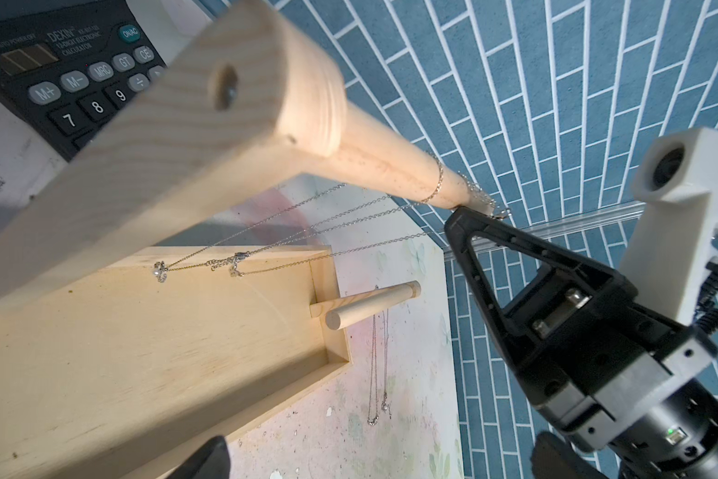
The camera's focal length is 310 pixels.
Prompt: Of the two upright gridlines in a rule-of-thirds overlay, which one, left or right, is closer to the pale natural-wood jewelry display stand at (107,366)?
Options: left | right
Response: left

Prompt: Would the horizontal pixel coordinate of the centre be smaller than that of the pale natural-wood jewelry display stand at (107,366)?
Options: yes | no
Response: no

